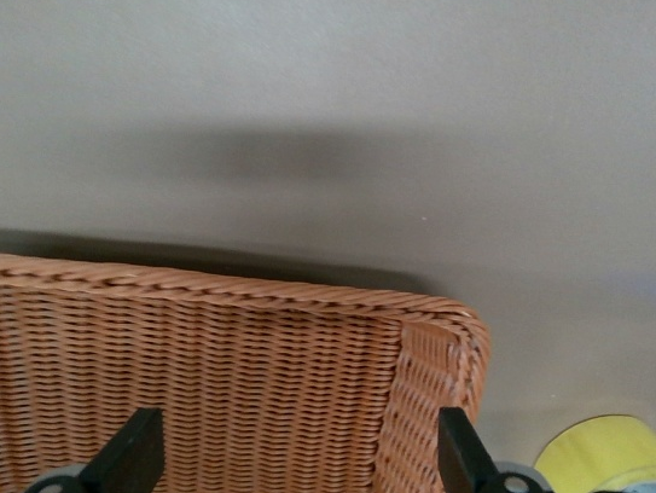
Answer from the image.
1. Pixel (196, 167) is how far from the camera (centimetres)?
27.3
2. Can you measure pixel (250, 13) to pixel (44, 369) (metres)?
0.254
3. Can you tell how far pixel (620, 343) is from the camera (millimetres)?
340
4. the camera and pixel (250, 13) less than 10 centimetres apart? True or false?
False
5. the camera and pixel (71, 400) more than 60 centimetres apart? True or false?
False
